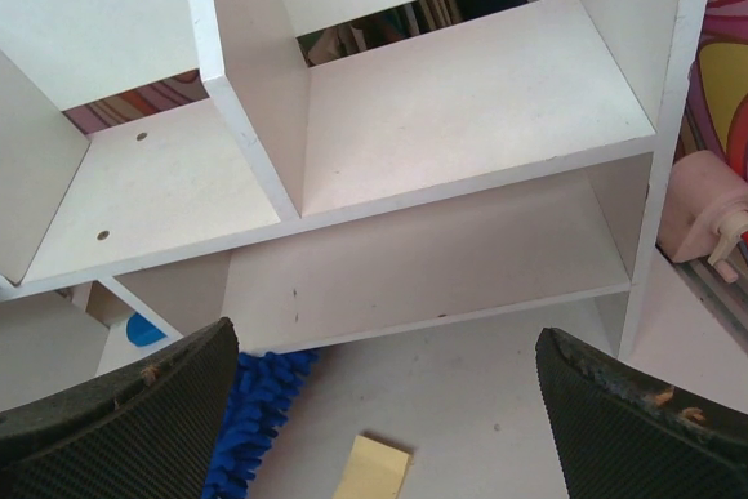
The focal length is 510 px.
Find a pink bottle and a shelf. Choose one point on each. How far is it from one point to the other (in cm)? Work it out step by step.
Pink bottle: pixel (703, 213), depth ≈ 42.5 cm
Shelf: pixel (426, 271), depth ≈ 39.2 cm
Difference in the image plane ≈ 24.0 cm
Depth difference = 42.5 - 39.2 = 3.3 cm
Total distance = √(difference in the image plane² + depth difference²) = √(24.0² + 3.3²) = 24.2 cm
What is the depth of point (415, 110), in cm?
29.5
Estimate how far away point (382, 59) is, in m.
0.34
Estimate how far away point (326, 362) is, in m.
0.52
